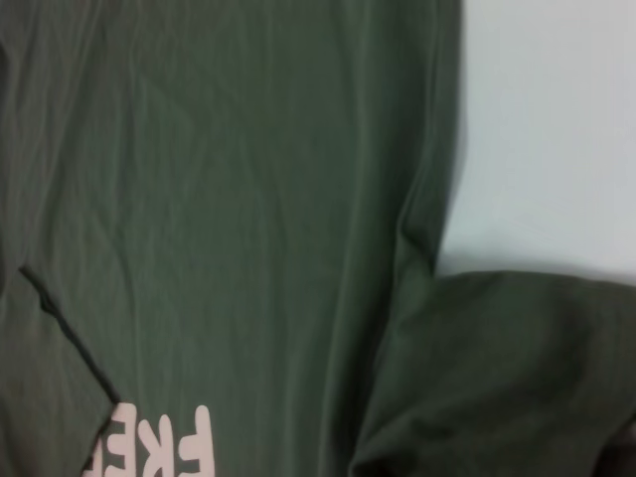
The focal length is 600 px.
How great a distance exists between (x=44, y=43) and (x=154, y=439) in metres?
0.370

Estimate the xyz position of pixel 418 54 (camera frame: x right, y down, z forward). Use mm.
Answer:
(40, -79, 257)

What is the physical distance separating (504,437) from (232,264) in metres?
0.173

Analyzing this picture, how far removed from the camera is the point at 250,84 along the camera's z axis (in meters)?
0.334

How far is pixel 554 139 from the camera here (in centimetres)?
21.5

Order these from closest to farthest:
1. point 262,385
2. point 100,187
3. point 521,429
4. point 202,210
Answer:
point 521,429, point 262,385, point 202,210, point 100,187

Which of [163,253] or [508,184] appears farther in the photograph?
[163,253]

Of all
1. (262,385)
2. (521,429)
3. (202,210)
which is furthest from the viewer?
(202,210)

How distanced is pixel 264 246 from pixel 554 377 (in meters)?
0.159

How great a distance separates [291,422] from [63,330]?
9.64 inches

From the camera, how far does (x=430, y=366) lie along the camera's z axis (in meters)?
0.227

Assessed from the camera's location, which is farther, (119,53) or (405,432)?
(119,53)

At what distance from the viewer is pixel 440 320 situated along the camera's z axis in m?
0.227

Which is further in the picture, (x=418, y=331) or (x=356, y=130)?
(x=356, y=130)

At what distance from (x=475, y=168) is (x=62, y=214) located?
1.159ft

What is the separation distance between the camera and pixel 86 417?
409mm

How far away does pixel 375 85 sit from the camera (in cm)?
26.7

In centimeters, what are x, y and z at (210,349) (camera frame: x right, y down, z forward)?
(-6.2, 5.9, 33.0)

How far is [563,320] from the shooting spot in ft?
0.653

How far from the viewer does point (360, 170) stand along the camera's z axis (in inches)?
10.53

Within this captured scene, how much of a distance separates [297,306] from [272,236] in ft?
0.135

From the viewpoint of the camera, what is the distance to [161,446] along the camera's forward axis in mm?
352

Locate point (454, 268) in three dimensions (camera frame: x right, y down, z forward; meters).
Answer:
(0.051, 0.011, 0.236)
